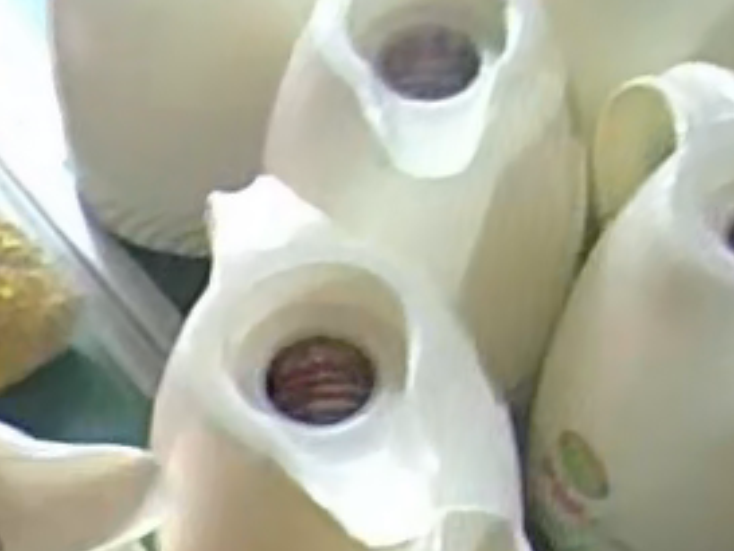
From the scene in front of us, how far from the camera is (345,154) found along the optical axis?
63.2cm

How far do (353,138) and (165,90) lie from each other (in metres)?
0.14

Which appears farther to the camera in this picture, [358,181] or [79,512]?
[358,181]

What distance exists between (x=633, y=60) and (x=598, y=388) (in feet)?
0.48

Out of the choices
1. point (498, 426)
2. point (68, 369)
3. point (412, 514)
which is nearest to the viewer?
point (412, 514)

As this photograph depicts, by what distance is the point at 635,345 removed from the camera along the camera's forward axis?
587mm

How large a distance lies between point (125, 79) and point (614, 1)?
22.3 centimetres

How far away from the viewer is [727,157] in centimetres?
59.3

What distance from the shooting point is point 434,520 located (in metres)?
0.47

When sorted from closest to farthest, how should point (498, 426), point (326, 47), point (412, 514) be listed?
1. point (412, 514)
2. point (498, 426)
3. point (326, 47)

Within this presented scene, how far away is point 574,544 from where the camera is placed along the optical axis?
0.67 meters

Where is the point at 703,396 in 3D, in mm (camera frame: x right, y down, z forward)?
(119, 43, 573)

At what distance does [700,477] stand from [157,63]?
306 millimetres

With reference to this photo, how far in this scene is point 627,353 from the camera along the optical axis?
597 millimetres

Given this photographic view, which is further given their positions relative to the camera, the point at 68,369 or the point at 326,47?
the point at 68,369

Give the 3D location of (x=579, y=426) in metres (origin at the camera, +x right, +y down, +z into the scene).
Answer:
(0.084, 0.060, 0.632)

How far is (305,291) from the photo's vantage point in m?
0.54

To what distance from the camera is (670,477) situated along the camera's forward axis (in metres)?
0.60

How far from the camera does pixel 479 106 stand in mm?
599

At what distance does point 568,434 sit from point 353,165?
5.41 inches

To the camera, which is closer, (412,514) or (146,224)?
(412,514)

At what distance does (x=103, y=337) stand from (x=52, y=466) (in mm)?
280

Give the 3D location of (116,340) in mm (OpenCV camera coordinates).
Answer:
(-123, 31, 770)
